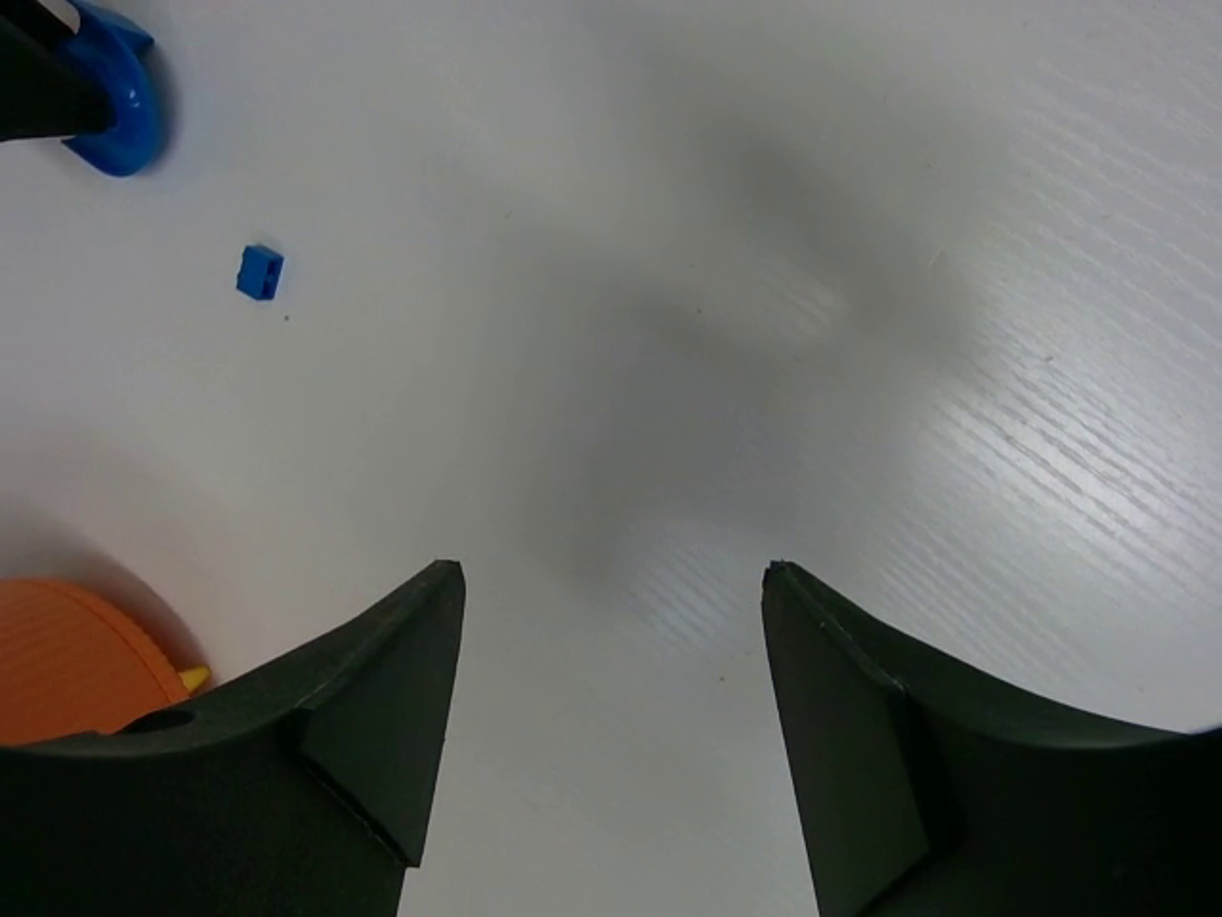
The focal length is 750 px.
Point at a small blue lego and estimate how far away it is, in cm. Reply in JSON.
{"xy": [260, 262], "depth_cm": 24.9}
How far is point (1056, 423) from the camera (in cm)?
19.3
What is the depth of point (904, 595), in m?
0.215
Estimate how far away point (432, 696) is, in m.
0.124
